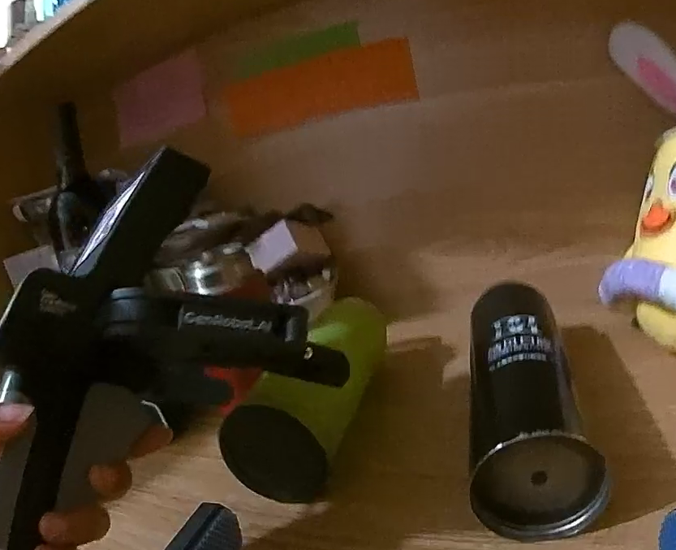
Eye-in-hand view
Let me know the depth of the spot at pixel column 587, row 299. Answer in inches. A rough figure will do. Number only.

17

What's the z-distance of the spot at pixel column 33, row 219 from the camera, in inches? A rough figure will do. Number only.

20

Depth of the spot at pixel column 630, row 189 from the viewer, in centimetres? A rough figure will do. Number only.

39

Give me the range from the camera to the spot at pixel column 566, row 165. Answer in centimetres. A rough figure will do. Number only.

41

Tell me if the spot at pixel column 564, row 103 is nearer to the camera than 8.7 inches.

no

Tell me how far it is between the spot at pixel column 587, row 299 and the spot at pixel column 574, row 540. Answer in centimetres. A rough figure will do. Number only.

29

